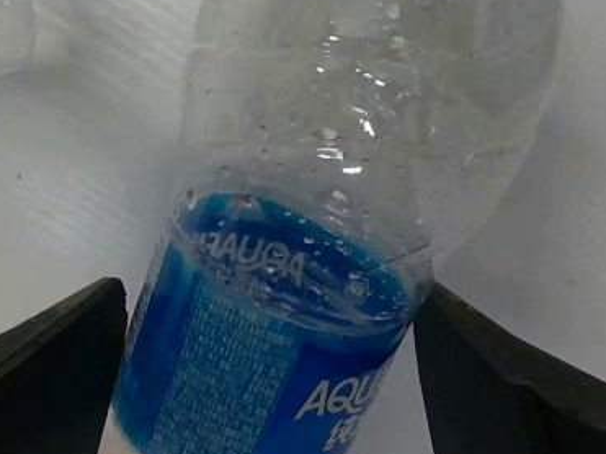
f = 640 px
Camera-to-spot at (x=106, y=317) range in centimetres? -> about 13.3cm
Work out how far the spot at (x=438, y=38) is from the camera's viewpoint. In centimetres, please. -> about 14.4cm
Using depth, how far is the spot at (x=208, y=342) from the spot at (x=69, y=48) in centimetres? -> about 8.3cm
